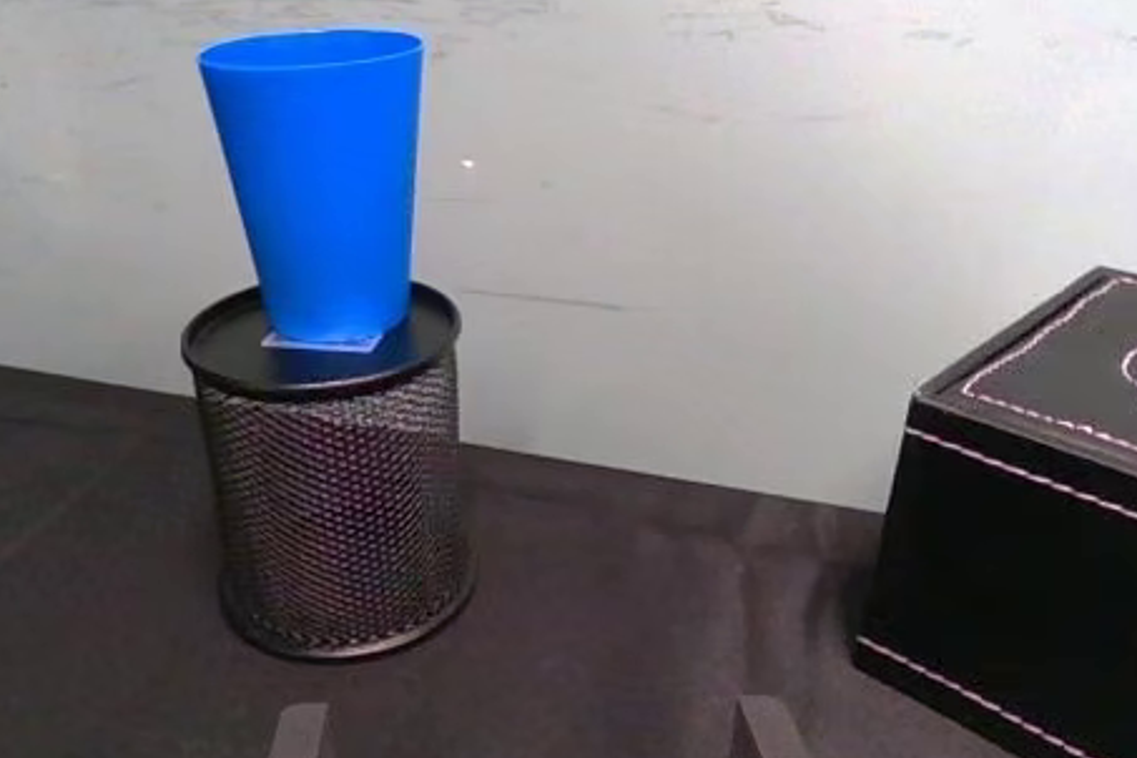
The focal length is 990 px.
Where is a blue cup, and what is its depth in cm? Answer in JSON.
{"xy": [317, 176], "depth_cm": 26.5}
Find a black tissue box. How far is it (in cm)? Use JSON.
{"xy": [1090, 540], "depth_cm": 23.1}
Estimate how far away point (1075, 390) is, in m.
0.25
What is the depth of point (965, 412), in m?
0.24
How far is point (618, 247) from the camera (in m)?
0.64
